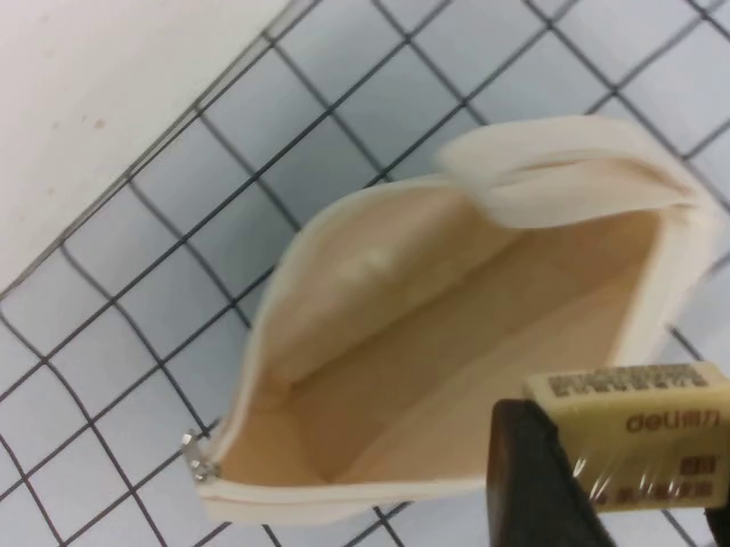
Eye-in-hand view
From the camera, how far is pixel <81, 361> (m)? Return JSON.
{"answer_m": 0.32}
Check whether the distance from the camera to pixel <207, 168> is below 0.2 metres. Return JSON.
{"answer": false}
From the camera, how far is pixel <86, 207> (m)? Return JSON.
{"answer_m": 0.33}
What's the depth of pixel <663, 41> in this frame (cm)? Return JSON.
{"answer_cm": 29}
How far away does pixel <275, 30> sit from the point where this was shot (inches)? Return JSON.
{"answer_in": 13}
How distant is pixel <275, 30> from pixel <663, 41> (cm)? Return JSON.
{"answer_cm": 17}
